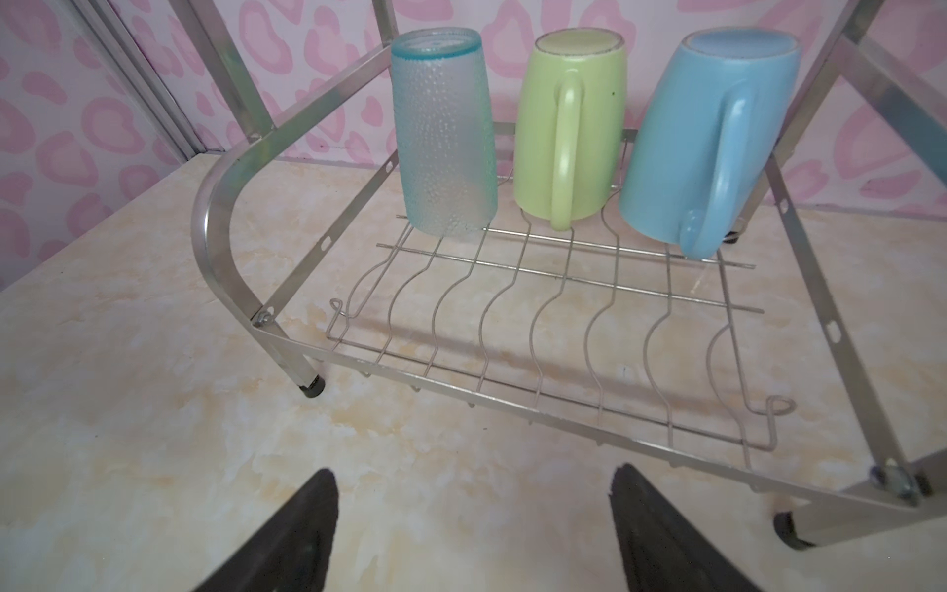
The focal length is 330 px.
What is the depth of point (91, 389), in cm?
27.5
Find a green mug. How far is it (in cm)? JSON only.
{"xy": [570, 120], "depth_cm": 20.3}
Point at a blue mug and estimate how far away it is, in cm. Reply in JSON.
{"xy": [705, 140], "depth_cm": 19.0}
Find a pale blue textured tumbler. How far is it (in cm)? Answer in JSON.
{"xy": [439, 66], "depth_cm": 19.4}
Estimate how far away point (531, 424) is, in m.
0.23
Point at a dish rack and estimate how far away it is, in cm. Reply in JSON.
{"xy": [497, 379], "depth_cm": 24.7}
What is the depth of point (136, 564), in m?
0.20
